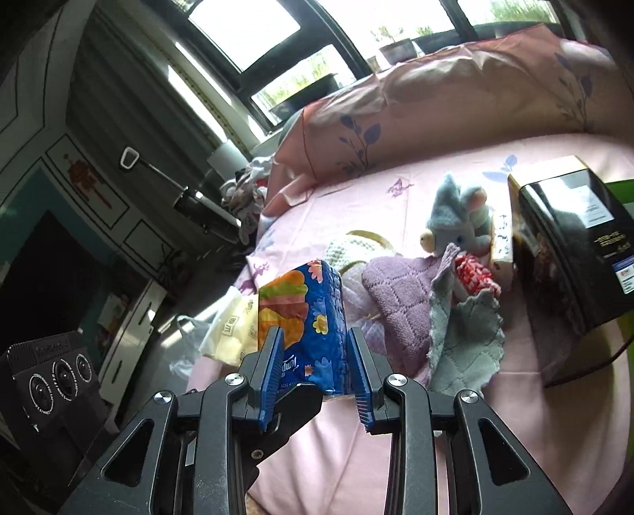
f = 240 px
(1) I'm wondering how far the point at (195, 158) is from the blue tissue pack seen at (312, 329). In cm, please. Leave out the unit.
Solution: 151.6
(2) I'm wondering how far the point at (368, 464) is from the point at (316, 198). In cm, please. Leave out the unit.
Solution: 54.4
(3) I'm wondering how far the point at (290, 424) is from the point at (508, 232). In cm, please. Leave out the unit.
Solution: 24.4
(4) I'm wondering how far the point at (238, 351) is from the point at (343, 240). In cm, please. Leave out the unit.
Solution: 21.1
